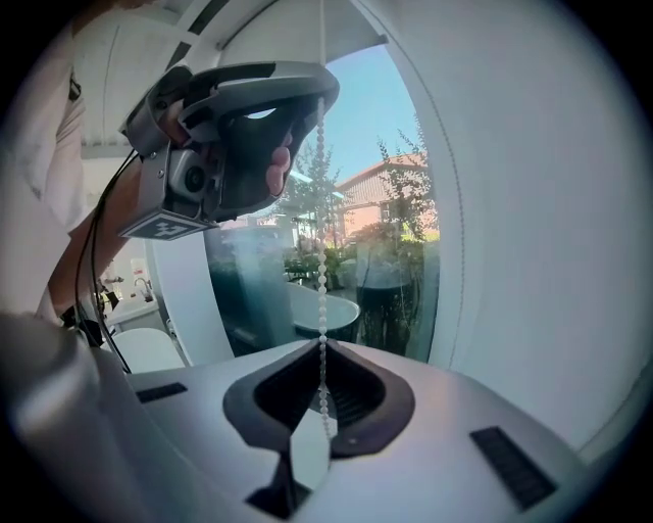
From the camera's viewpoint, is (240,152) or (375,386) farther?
(240,152)

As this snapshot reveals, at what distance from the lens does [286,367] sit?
70 millimetres

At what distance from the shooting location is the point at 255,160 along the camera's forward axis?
0.098m

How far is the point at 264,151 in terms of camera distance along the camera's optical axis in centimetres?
9.6

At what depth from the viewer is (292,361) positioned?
7.6 centimetres

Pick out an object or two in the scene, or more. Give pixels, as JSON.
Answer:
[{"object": "bead chain", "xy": [321, 265]}]

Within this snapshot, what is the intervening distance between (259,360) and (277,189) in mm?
118

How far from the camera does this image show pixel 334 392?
85 mm

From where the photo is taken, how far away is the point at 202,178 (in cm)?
8.8

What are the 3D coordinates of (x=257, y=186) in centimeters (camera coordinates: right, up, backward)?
(-5.5, 6.1, -10.7)

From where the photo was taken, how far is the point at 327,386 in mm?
93

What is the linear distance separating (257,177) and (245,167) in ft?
0.041

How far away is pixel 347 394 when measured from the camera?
7.5cm

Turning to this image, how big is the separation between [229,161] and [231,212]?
4.1 centimetres

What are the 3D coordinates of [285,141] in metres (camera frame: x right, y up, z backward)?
(-0.033, 0.094, -0.097)

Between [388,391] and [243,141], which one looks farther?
[243,141]
